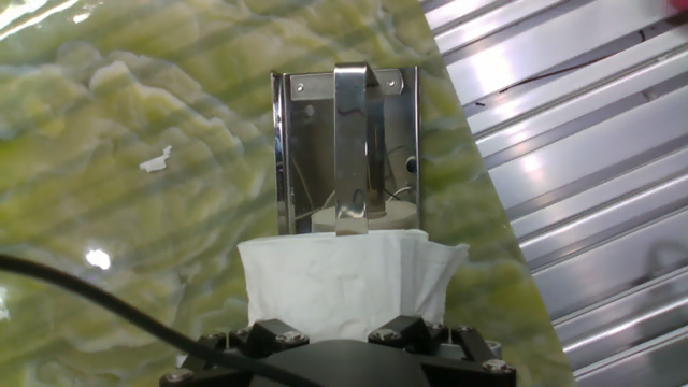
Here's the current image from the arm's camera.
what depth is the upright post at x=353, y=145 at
Along the camera's viewing axis, the upright post at x=353, y=145 is 10.5in out.
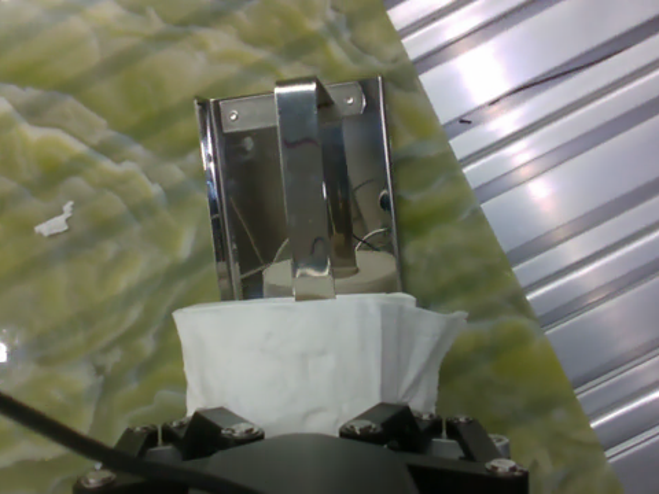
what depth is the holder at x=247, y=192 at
Along the camera's viewing axis, the holder at x=247, y=192 is 13.5in out.
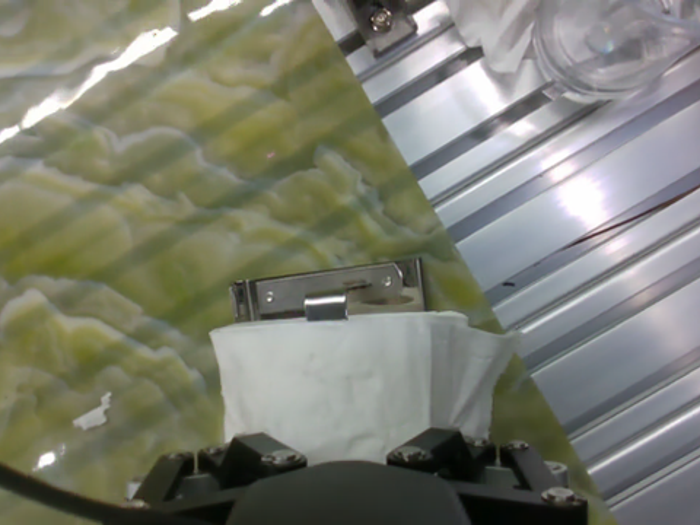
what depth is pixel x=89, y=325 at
Along the camera's viewing axis, pixel x=89, y=325 is 14.6in out.
